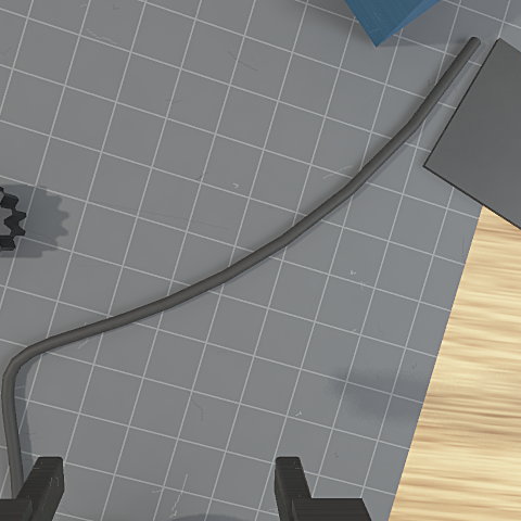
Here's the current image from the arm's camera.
[request] how far in front of the tool tip is the spot at pixel (92, 225), along the approach
No need to be exact.
[reply] 122 mm
[request] Is the tile located at (508, 141) less than 600 mm away from the gripper tips or not? Write 1 for yes and 0 for no.
[reply] 1
[request] Check which is nearer my gripper tips — the spot at pixel (211, 368) or the spot at pixel (42, 112).
[reply] The spot at pixel (211, 368)
[request] pointing line of jaws within 35 mm of the spot at pixel (92, 225)
Write 1 for yes and 0 for no.
[reply] 0
